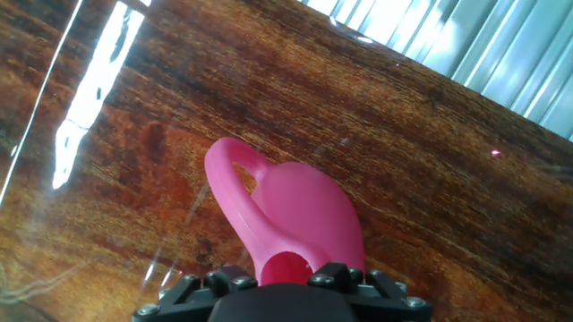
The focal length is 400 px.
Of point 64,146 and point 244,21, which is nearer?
point 244,21

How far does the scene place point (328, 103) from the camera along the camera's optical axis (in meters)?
0.512

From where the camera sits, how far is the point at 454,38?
49.4cm

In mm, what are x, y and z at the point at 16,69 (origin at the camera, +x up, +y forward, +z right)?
(120, 551, -371)

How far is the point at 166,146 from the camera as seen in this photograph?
53.6 centimetres

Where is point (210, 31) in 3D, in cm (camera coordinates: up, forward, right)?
(16.1, 52.1, -10.1)

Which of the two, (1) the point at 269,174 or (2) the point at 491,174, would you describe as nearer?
(1) the point at 269,174

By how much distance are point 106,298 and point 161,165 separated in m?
0.203

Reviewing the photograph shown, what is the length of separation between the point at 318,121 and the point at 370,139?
0.069 metres

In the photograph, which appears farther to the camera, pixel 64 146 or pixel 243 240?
pixel 64 146

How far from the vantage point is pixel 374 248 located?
20.44 inches

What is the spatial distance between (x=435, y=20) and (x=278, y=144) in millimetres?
245

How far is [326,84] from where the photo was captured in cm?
51.1

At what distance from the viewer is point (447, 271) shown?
20.16 inches

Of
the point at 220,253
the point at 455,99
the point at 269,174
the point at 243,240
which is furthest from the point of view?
the point at 220,253

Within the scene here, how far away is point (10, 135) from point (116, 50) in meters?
0.194

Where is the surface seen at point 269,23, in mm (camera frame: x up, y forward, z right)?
(169, 512, -25)

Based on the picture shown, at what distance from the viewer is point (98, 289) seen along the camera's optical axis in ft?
1.840

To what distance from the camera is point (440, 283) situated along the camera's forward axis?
20.22 inches

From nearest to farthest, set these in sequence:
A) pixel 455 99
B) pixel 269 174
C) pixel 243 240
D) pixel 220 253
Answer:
1. pixel 243 240
2. pixel 269 174
3. pixel 455 99
4. pixel 220 253

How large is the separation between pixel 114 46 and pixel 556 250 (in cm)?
61.7

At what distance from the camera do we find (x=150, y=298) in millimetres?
554

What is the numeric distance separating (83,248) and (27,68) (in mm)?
256
